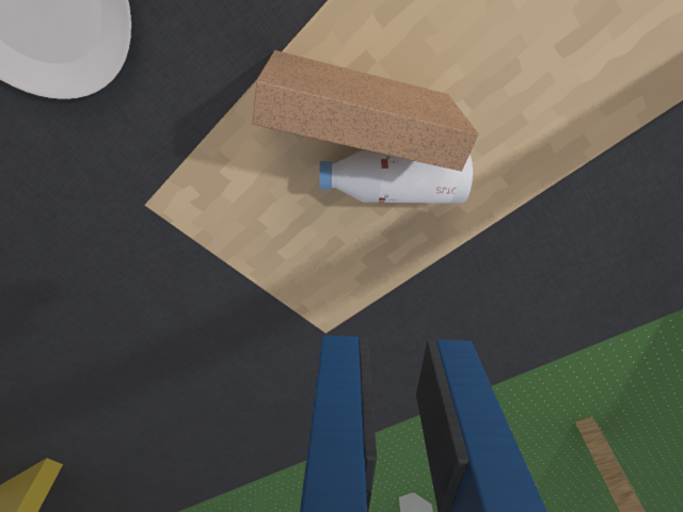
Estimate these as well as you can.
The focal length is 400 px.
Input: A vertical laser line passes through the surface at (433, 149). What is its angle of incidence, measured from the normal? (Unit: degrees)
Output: 0
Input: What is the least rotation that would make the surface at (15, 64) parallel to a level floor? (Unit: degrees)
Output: 21
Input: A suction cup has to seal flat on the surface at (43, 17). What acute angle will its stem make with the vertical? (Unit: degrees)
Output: 0
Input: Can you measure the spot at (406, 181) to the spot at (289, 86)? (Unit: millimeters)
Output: 157
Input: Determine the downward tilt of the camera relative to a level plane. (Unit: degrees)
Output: 53
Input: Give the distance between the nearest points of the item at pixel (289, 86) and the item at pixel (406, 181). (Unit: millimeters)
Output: 18
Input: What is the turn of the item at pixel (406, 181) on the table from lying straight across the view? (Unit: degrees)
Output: 1
